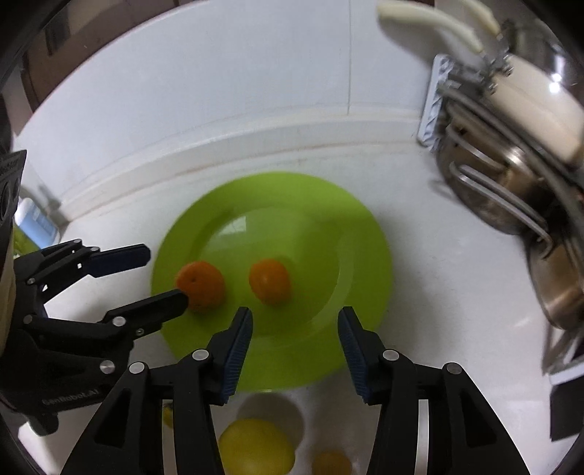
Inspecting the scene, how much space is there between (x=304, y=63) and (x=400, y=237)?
24.5cm

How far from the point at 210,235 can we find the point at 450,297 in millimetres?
252

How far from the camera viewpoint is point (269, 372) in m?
0.143

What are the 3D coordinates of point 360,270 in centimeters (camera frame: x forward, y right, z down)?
(18.3, 5.5, 1.7)

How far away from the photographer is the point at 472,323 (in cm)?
15.6

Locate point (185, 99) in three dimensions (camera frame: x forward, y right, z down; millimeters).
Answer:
(225, -149, -204)

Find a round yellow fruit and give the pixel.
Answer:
(256, 449)

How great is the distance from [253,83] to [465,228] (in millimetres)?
323

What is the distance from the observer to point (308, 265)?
200 mm

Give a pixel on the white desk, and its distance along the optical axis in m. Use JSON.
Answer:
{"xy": [456, 292], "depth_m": 0.176}

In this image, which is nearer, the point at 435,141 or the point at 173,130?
the point at 173,130

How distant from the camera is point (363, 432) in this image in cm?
12.3

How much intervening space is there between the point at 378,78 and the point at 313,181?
19.5 centimetres

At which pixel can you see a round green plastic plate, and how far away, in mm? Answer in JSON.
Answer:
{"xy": [329, 226], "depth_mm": 218}

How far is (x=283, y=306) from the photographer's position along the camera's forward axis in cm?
18.1

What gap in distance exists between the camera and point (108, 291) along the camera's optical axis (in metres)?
0.205

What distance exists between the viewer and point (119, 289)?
0.205 meters

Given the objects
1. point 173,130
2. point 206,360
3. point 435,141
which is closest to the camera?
point 206,360

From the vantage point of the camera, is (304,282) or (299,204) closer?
(304,282)

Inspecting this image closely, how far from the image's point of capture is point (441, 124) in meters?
0.254
